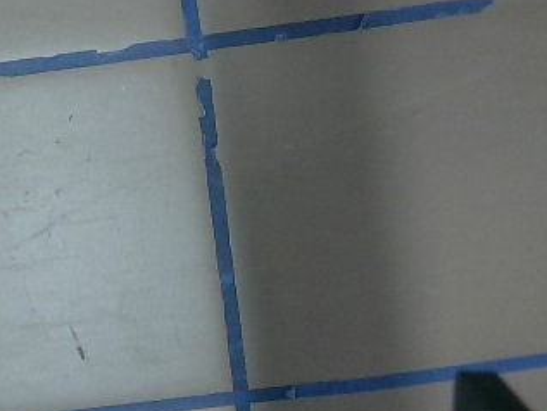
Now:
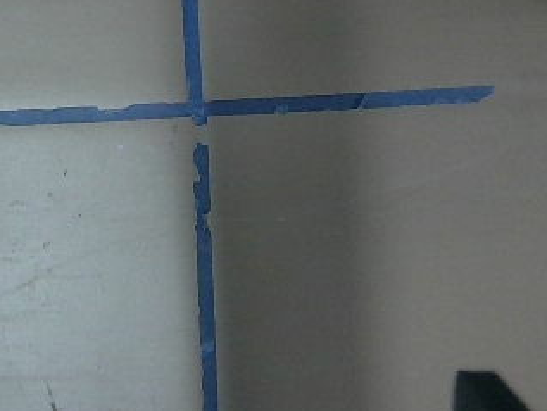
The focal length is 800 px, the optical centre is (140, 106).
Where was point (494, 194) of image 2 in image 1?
[502, 104]
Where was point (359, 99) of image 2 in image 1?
[359, 19]
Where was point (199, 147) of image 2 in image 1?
[201, 82]
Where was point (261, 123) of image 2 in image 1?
[262, 52]
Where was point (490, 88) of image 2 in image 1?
out of view
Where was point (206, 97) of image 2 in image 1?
[204, 31]
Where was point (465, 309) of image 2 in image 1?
[481, 222]
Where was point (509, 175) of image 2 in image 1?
[517, 83]
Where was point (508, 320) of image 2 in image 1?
[526, 229]
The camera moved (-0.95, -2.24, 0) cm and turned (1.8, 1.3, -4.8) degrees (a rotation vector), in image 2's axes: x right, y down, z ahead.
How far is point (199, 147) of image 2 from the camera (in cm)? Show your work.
In image 1: (201, 82)
Lens distortion: small
Without the rotation = (201, 82) rotated by (-1.8, -1.3, 4.8) degrees = (184, 112)
Disparity in y = 112 - 147 = -35 px
Pixels from centre = 112 - 106 = 6 px
Depth = (focal length × move down - pixels from centre × move ahead) / disparity = (800 × (-2.24) - 6 × 0) / (-35) = (-1792 - 0) / (-35) = -1792 / (-35) = 51.2 cm
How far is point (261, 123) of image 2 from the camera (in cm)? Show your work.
In image 1: (262, 52)
Lens distortion: small
Without the rotation = (262, 52) rotated by (-1.8, -1.3, 4.8) degrees = (246, 87)
Disparity in y = 87 - 123 = -36 px
Pixels from centre = 87 - 106 = -19 px
Depth = (focal length × move down - pixels from centre × move ahead) / disparity = (800 × (-2.24) - (-19) × 0) / (-36) = (-1792 - 0) / (-36) = -1792 / (-36) = 49.8 cm
